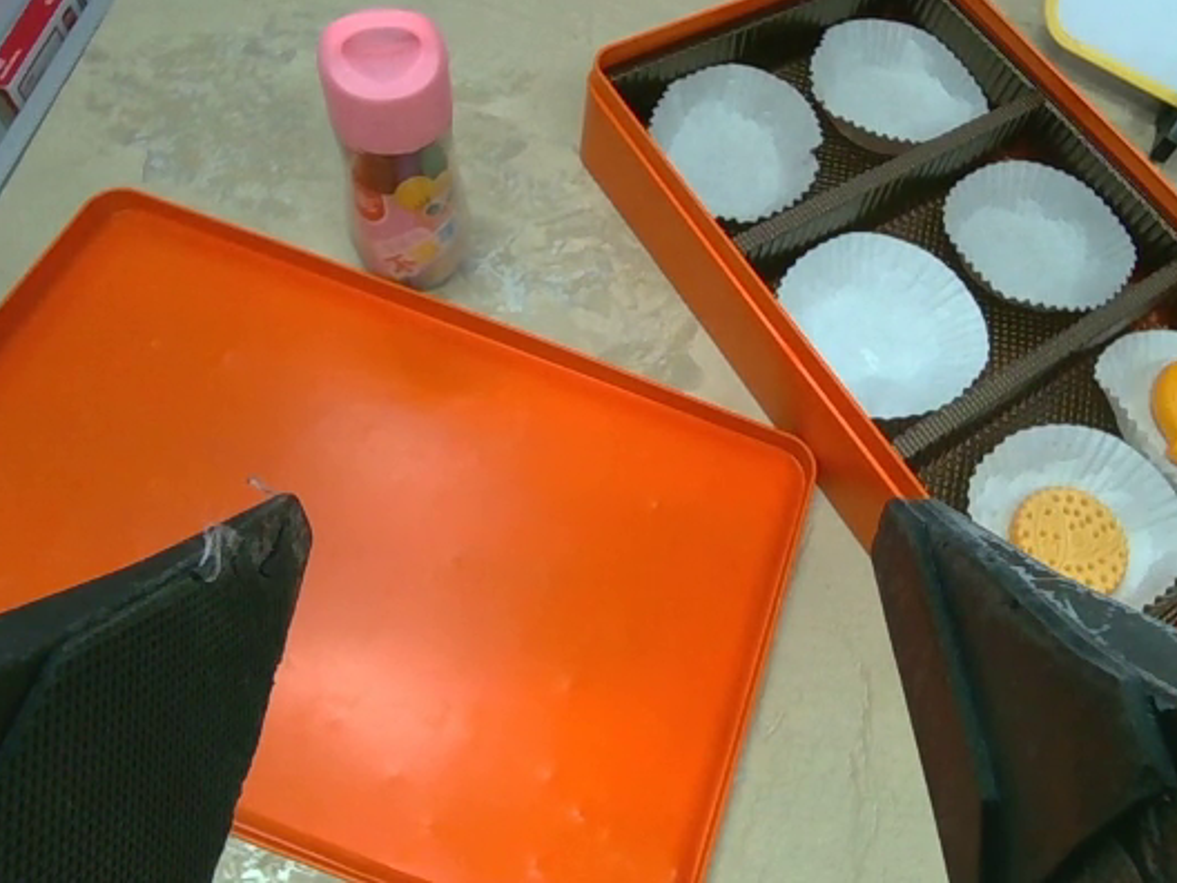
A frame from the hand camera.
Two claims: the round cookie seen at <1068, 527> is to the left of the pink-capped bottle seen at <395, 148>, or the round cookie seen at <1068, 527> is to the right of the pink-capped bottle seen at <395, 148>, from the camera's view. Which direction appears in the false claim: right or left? left
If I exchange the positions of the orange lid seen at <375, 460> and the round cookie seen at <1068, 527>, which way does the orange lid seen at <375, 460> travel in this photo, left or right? right
